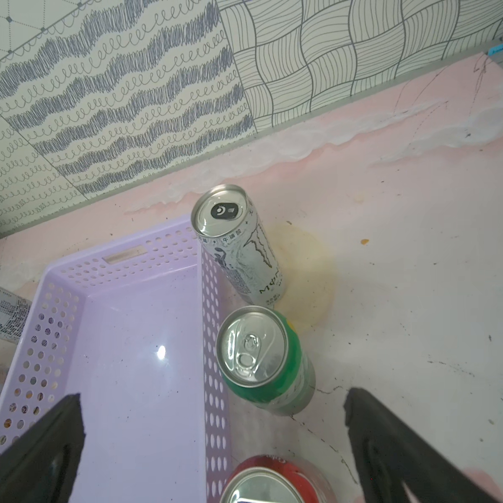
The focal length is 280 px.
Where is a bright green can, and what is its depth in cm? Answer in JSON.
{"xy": [264, 364], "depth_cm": 19.6}
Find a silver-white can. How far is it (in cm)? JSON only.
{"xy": [225, 221], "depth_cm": 23.7}
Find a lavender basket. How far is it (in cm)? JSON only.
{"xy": [128, 313], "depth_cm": 41.6}
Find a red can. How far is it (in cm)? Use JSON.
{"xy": [273, 479], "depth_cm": 16.2}
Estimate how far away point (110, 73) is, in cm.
45.5
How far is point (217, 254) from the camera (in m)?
0.249
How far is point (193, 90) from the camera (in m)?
0.477
